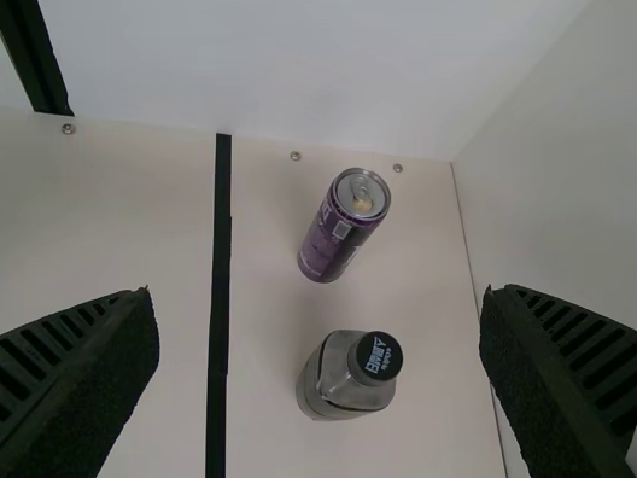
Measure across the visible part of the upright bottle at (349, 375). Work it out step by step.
True size ≈ 7.4 cm
Edges: (349, 330), (349, 418)
Apparent size = 418 − 330 = 88 px
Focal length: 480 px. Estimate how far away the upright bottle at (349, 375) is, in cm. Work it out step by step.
Depth = focal length × true size / apparent size = 480 × 7.4 / 88 = 40.4 cm
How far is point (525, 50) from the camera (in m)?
0.50
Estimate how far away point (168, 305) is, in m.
0.48
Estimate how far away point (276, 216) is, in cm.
56.0
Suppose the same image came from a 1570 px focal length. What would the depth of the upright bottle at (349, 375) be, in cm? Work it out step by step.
Depth = focal length × true size / apparent size = 1570 × 7.4 / 88 = 132.0 cm
